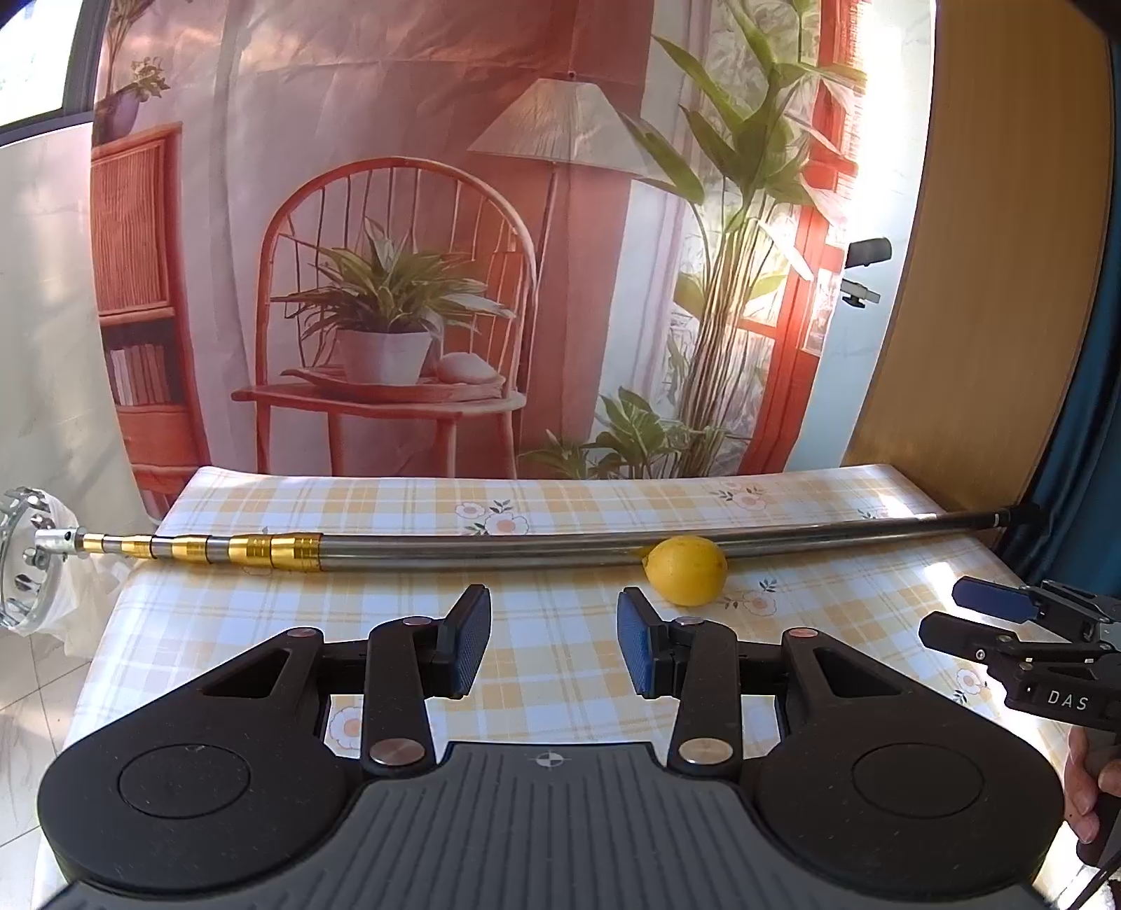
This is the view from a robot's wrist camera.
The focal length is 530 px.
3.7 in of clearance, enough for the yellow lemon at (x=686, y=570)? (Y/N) Y
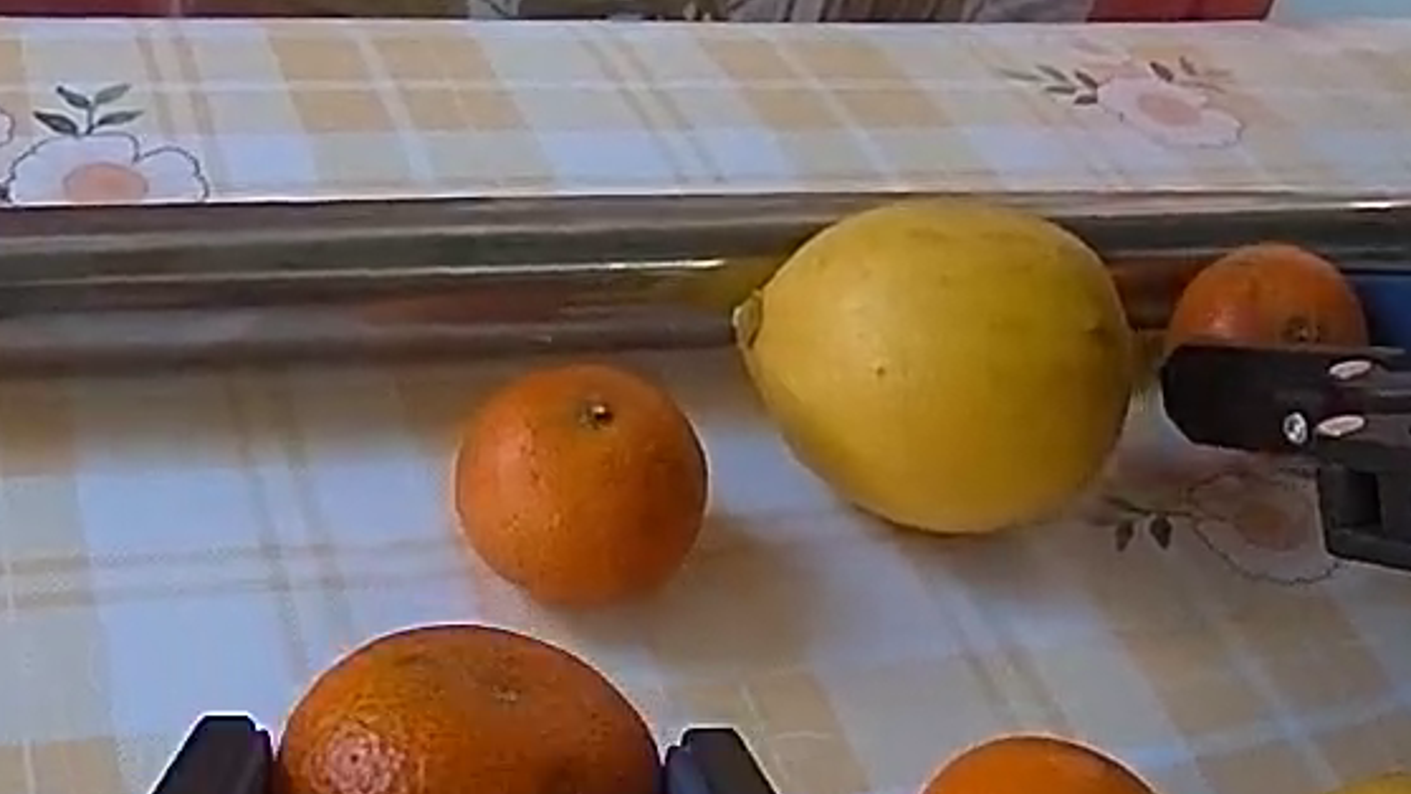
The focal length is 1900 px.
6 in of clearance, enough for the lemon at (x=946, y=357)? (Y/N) Y
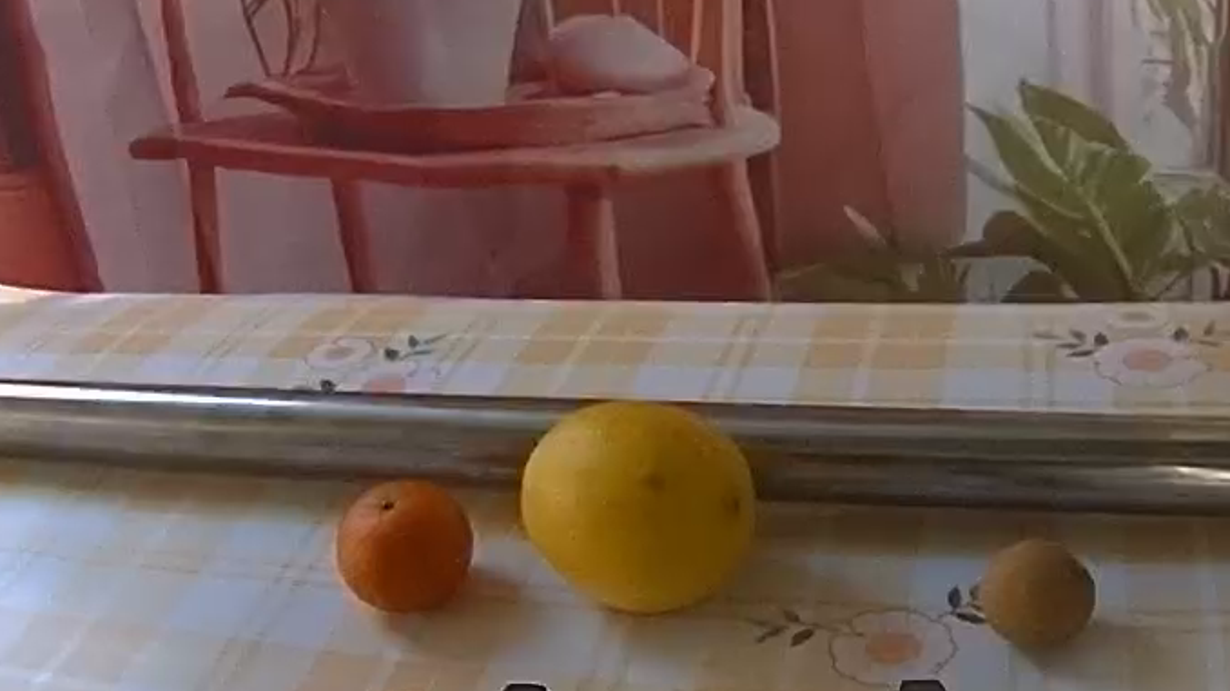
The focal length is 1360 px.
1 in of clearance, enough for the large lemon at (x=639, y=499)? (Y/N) N
